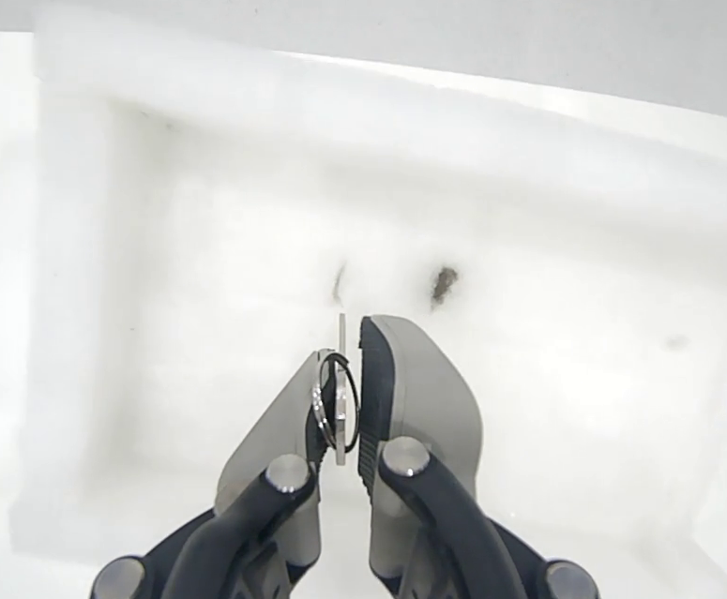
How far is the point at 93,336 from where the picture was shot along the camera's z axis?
0.174m

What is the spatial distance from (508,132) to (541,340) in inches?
3.09

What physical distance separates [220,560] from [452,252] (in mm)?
126

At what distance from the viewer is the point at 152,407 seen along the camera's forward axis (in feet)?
0.564

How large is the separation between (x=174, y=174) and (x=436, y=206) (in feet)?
0.287

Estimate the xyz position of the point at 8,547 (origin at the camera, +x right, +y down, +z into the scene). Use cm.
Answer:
(-16.4, 11.3, 18.6)

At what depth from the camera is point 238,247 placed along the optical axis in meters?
0.161

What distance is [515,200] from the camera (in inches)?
5.91

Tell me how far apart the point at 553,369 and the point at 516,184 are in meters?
0.075

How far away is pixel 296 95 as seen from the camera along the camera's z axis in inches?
4.94

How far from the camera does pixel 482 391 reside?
0.172m

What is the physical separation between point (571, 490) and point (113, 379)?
0.194m

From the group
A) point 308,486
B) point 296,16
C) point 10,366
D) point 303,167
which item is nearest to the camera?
point 308,486

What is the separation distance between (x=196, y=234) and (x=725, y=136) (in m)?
0.187

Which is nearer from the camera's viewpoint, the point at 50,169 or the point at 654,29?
the point at 50,169

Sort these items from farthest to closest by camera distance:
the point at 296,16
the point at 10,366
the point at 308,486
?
1. the point at 296,16
2. the point at 10,366
3. the point at 308,486

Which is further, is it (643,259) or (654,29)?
(654,29)

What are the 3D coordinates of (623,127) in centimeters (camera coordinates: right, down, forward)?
(8.6, -5.7, 15.3)

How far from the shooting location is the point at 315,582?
19.7cm

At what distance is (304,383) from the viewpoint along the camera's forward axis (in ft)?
0.364

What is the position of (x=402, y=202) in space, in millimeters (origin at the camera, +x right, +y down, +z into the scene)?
(12, -33, 158)

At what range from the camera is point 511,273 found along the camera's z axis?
16.5cm

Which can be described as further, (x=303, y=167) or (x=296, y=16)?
(x=296, y=16)
